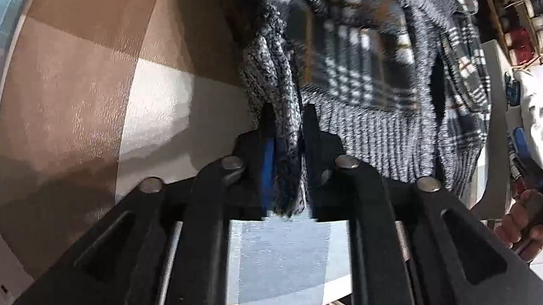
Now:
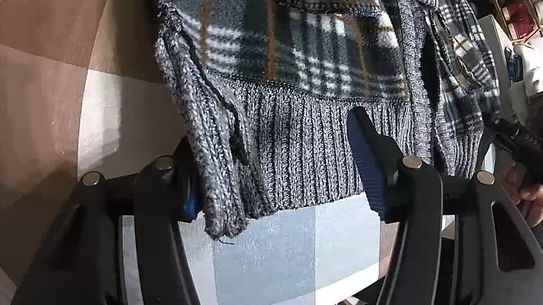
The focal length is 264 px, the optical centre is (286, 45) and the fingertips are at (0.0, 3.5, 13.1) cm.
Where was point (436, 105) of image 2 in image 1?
[441, 120]
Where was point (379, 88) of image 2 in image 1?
[394, 100]
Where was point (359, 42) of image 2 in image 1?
[380, 56]
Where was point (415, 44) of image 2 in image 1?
[427, 62]
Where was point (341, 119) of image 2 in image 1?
[361, 125]
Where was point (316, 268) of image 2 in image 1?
[328, 262]
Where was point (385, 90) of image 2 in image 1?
[399, 101]
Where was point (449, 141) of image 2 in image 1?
[450, 155]
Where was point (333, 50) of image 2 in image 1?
[359, 62]
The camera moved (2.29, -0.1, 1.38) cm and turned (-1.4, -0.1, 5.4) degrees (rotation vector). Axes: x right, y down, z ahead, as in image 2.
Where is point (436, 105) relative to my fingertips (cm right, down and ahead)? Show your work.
Match in image 1: (441, 120)
Lens distortion: too large to triangulate
Depth by eye: about 21.6 cm
Right of the camera: about 14.2 cm
Down from the camera: about 5.6 cm
Offset = (right, down, depth) - fingertips = (14.2, 5.6, 21.6) - (0.0, 3.5, 13.1) = (14.2, 2.1, 8.5) cm
Between the fingers? no
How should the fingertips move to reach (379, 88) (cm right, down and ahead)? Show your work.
Match in image 1: (394, 100)
Lens distortion: too large to triangulate
Depth by eye: about 18.8 cm
Right of the camera: about 7.0 cm
Down from the camera: about 3.3 cm
Offset = (right, down, depth) - fingertips = (7.0, 3.3, 18.8) - (0.0, 3.5, 13.1) = (7.0, -0.2, 5.7) cm
Between the fingers? no
